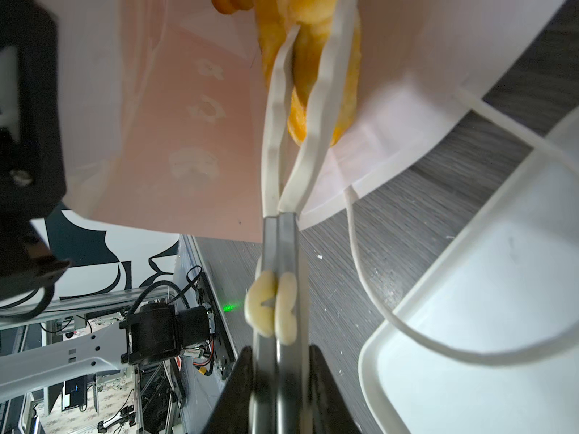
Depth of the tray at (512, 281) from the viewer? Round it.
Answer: 12 cm.
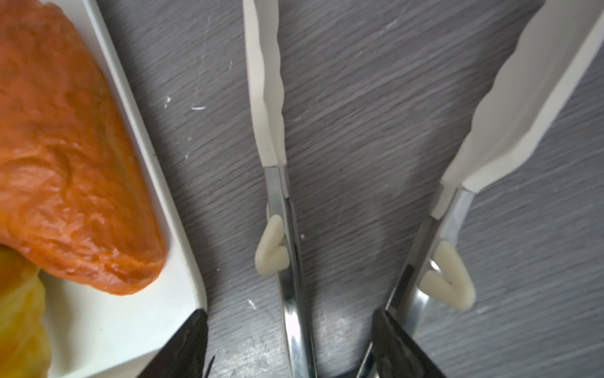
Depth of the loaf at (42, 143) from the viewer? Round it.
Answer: 9 cm.
